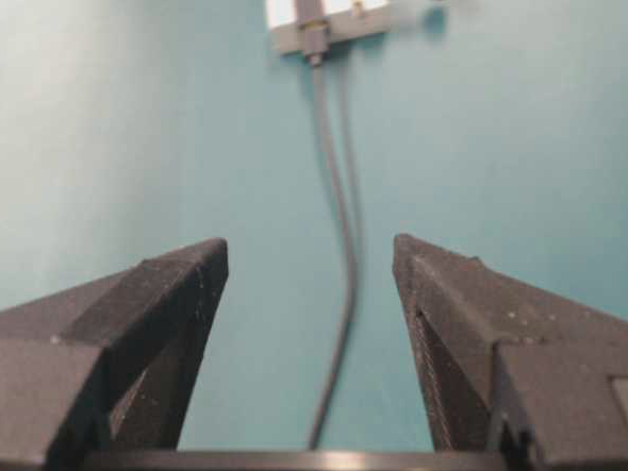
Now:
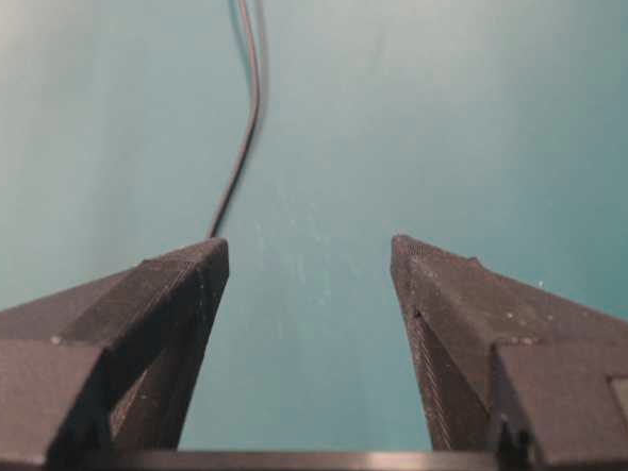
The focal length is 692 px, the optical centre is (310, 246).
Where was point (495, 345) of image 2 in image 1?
on the gripper
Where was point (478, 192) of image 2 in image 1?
hidden
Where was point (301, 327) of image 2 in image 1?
out of view
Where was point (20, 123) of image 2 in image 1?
hidden
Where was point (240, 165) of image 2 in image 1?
[337, 364]
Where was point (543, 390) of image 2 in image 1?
on the gripper
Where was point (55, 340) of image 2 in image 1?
on the gripper
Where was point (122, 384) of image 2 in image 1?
on the gripper
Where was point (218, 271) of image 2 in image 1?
on the gripper
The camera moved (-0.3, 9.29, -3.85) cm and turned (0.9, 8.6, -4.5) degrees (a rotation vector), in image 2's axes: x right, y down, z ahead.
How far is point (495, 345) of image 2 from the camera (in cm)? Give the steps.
Same point in image 1: it moves with the camera, so can't triangulate
Depth by eye: about 8.8 cm
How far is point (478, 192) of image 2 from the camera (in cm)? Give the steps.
Same point in image 1: hidden, so can't triangulate
Depth by eye: about 32.1 cm
